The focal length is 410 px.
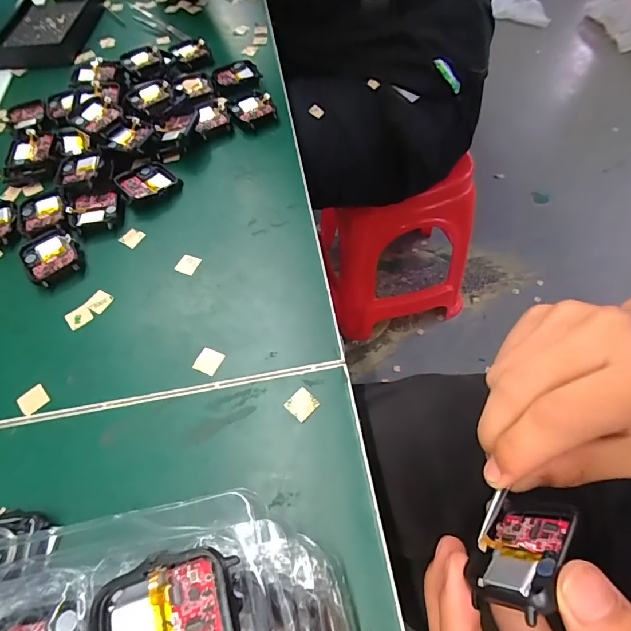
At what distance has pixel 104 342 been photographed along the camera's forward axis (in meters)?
0.27

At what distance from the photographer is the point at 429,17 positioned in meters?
0.53

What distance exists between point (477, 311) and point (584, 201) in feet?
2.11

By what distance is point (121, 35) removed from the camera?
1.654 ft

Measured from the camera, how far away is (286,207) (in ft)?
1.04

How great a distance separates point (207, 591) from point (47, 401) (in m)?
0.18

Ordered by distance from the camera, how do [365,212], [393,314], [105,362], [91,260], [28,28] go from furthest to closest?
[393,314]
[365,212]
[28,28]
[91,260]
[105,362]

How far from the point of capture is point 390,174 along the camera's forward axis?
0.61 meters

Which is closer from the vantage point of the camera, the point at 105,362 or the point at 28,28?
the point at 105,362

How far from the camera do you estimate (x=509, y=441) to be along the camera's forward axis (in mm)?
170

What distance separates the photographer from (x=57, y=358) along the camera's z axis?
262mm

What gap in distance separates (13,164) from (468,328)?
100.6 centimetres

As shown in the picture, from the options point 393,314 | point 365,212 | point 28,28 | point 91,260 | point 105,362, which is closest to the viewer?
point 105,362

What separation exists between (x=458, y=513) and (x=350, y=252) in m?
0.65

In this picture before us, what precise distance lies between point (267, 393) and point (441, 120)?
0.53m

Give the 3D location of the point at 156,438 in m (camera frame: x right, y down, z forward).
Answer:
(-0.090, 0.069, 0.229)

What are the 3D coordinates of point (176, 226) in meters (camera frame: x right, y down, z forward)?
(-0.110, -0.070, 0.322)

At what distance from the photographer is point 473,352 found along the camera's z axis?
104.6 centimetres

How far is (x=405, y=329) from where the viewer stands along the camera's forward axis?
3.595ft

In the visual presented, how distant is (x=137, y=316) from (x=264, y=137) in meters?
0.20

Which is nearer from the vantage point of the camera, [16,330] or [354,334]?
[16,330]

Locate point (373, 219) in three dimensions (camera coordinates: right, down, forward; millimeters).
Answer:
(113, -190, 800)

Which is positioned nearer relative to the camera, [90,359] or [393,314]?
[90,359]
